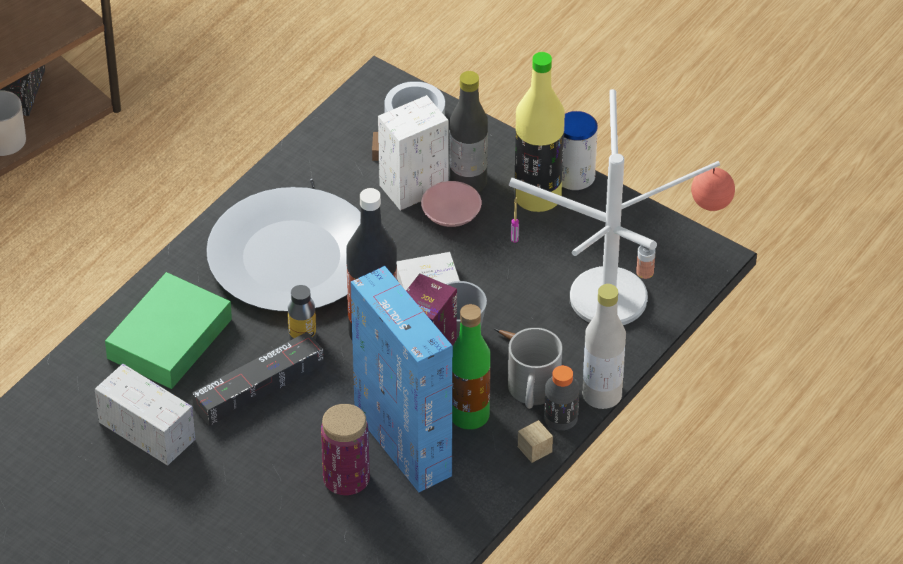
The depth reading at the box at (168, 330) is 4.9m.
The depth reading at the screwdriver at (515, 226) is 4.9m.
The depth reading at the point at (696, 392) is 5.8m.
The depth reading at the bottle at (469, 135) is 5.0m.
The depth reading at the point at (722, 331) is 5.9m.
